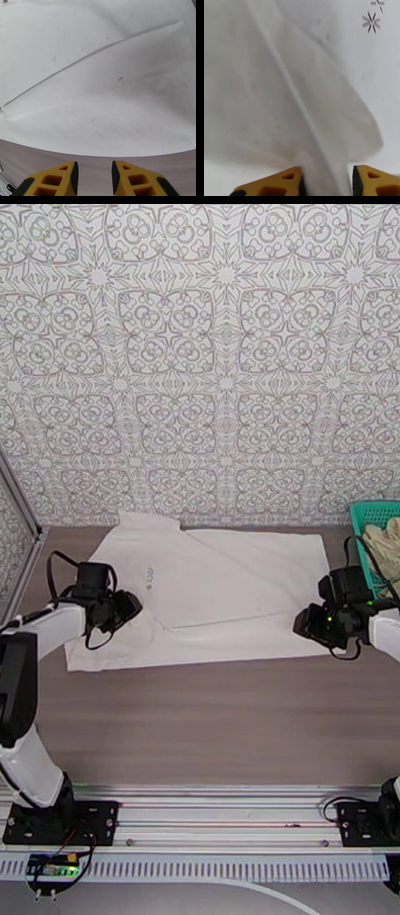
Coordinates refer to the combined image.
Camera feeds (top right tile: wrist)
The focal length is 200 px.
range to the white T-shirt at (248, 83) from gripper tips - 0.070 metres
